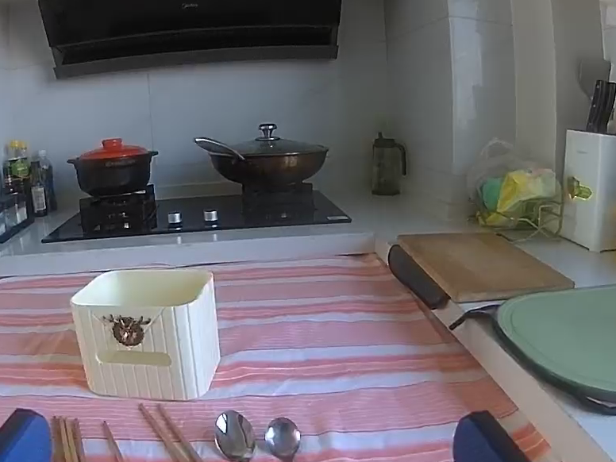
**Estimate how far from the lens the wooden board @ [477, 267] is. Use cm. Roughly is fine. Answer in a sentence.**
The range from the camera to the wooden board @ [477, 267] is 73 cm.

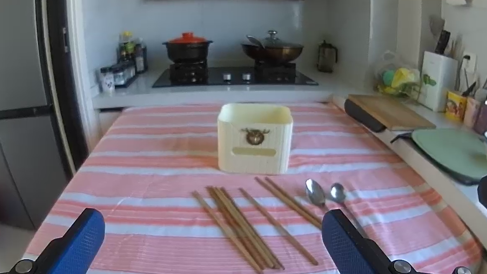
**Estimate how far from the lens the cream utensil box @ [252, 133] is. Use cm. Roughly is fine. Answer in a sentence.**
The range from the camera to the cream utensil box @ [252, 133] is 53 cm.

